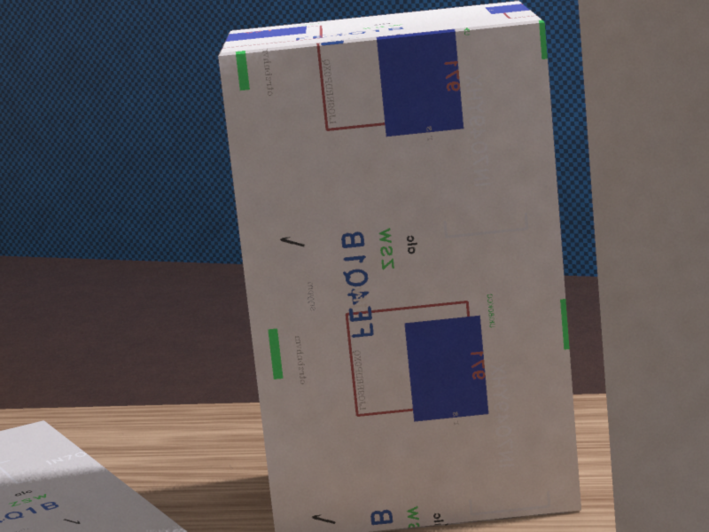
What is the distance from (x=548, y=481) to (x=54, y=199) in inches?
157.38

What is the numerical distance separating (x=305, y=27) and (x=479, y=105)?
0.251 ft

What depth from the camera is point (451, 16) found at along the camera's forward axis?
574 millimetres

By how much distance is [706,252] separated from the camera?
0.359 m

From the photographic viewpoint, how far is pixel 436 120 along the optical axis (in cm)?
54.4

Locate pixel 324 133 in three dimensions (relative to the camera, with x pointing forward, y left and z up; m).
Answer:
(0.544, 0.009, 0.041)

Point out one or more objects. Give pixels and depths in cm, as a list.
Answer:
- box [404, 268]: 55.5 cm

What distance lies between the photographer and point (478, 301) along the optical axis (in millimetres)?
558

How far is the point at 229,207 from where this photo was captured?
13.844ft

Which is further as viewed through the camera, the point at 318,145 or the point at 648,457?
the point at 318,145

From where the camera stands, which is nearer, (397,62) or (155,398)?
(397,62)

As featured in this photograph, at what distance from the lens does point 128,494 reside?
604 millimetres

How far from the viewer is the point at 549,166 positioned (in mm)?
548

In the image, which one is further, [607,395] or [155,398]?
[155,398]

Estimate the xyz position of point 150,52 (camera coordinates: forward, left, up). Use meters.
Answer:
(4.218, 0.485, 0.506)

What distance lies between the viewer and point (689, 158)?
14.12 inches

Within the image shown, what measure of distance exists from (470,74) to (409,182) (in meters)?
0.038

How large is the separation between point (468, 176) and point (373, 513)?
0.114 meters
